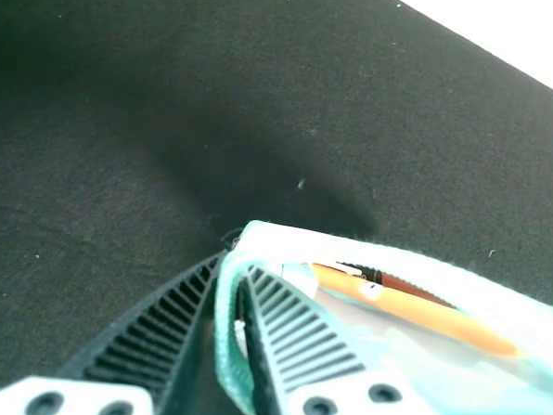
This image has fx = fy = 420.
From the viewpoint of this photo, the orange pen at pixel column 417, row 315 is 0.174 meters away.
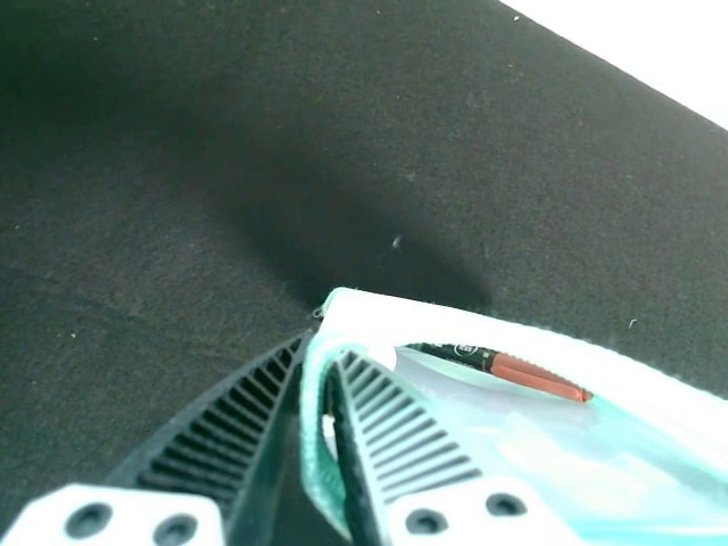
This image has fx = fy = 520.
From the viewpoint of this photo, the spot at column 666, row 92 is 0.293 meters away.
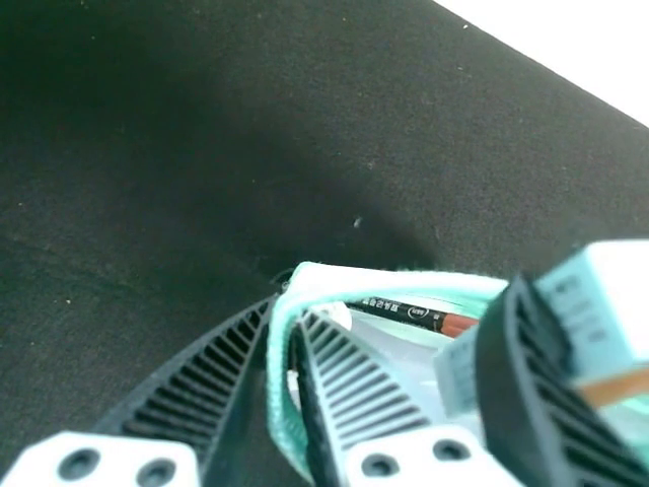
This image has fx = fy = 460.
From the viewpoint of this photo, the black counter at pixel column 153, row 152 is 0.244 meters away.
